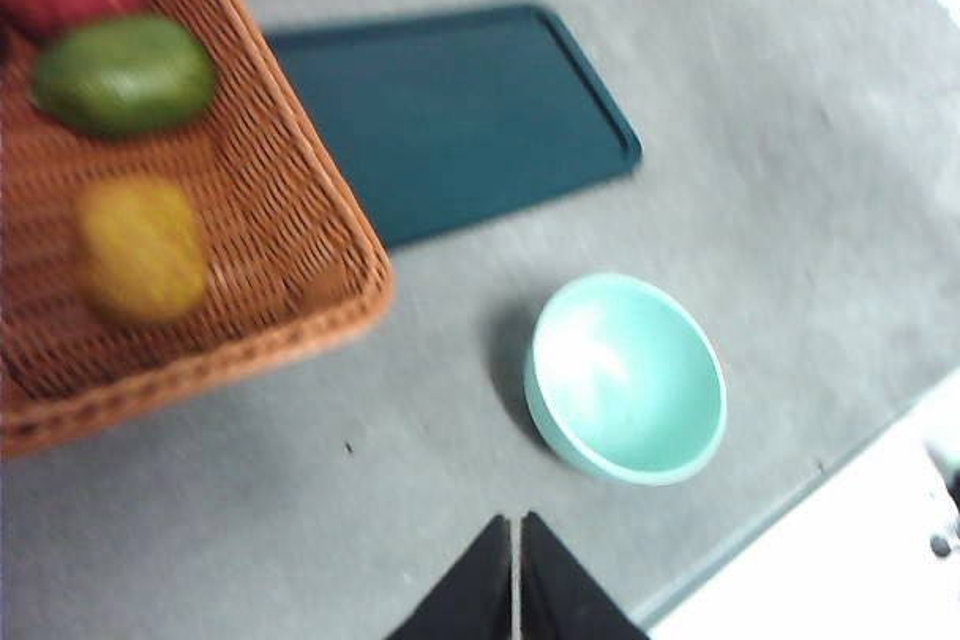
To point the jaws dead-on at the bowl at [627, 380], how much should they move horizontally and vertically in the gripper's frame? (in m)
right 0.070 m, then down 0.100 m
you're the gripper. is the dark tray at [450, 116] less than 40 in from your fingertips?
yes
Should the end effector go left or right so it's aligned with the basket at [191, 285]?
left
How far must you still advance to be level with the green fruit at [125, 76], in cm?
approx. 25.6 cm
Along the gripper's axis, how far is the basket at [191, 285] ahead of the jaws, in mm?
approx. 203 mm
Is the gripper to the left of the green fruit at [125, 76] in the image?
no
